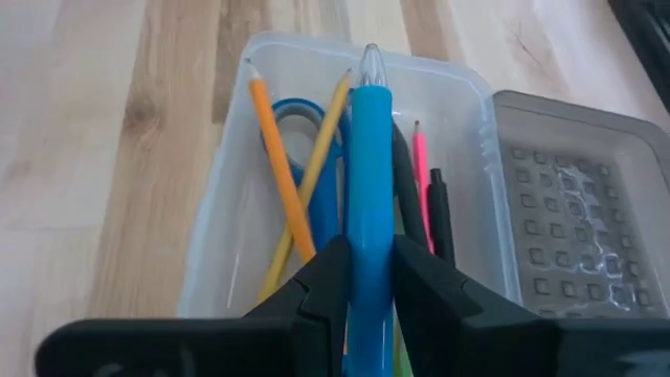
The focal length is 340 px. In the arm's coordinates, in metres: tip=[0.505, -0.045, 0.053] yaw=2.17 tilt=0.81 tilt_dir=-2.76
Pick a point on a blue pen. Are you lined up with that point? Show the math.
Blue pen: pixel (369, 199)
Going straight down, the gripper lands at: (370, 249)
Error right in the picture ~ -0.004 m
Error up in the picture ~ 0.011 m
Picture right, in the arm's axes = (cos(yaw), sin(yaw)) = (cos(2.17), sin(2.17)) = (-0.564, 0.826)
Picture up, in the arm's axes = (-sin(yaw), cos(yaw)) = (-0.826, -0.564)
Move = error right * picture right + error up * picture up = -0.004 * (-0.564, 0.826) + 0.011 * (-0.826, -0.564) = (-0.007, -0.010) m
New position = tip + move = (0.505, -0.045) + (-0.007, -0.010) = (0.498, -0.055) m
Length of the move = sqrt((-0.007)**2 + (-0.010)**2) = 0.012 m
Lined up (within 0.02 m)? 0.012 < 0.02, so yes
